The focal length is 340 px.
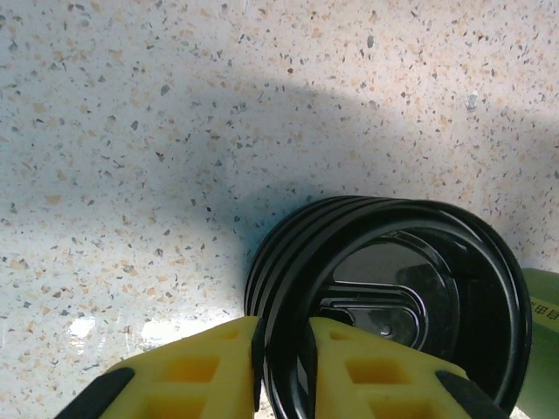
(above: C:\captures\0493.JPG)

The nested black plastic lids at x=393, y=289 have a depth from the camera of 118mm.
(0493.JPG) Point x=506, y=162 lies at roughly 184mm from the camera.
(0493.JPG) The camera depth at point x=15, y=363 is 138mm.
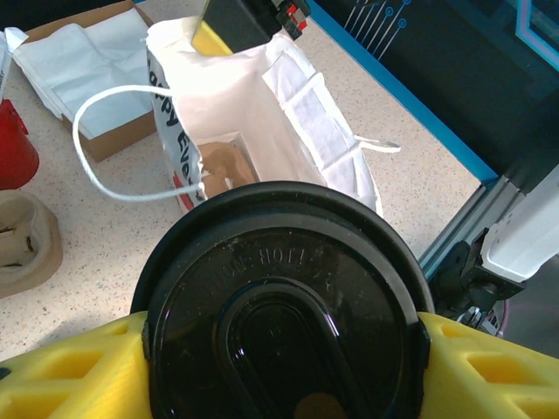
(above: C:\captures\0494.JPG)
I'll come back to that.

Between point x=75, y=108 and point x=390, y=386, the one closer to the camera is point x=390, y=386.
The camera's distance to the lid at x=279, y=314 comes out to 88mm.
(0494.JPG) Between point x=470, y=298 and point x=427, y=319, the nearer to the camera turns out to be point x=427, y=319.
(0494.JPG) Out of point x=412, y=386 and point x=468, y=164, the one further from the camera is point x=468, y=164.
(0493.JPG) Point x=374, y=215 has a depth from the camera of 95mm.
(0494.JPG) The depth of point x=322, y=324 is 86mm.
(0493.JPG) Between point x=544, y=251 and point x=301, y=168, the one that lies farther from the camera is point x=544, y=251.
